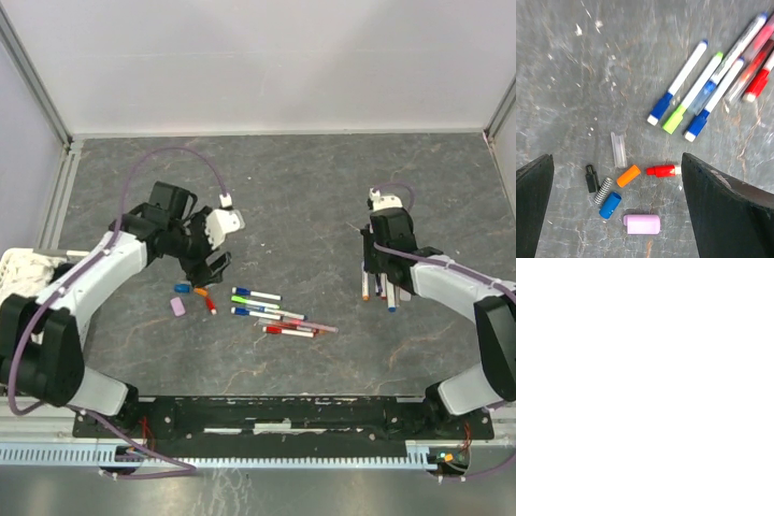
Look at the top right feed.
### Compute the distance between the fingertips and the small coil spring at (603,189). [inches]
5.8

